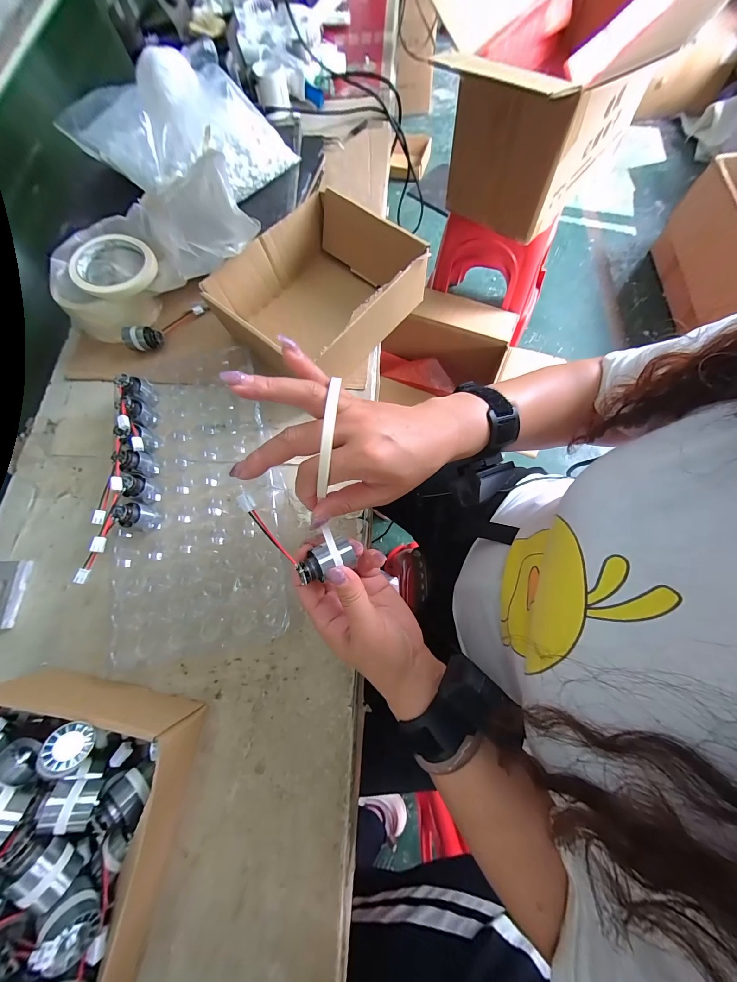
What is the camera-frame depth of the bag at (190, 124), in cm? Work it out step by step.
Edge pixels: (145, 48), (266, 186)
True span across the line of sight: about 23.2 cm
Span in the image = sqrt((266 - 145)^2 + (186 - 48)^2) = 184 px
Focal length: about 310 px
Depth = focal length * true span / span in the image = 310 * 23.2 / 184 = 39.1 cm
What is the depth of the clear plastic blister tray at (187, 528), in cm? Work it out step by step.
Edge pixels: (200, 386), (200, 654)
True span across the line of sight: about 30.0 cm
Span in the image = 654 - 386 = 268 px
Depth = focal length * true span / span in the image = 310 * 30.0 / 268 = 34.7 cm
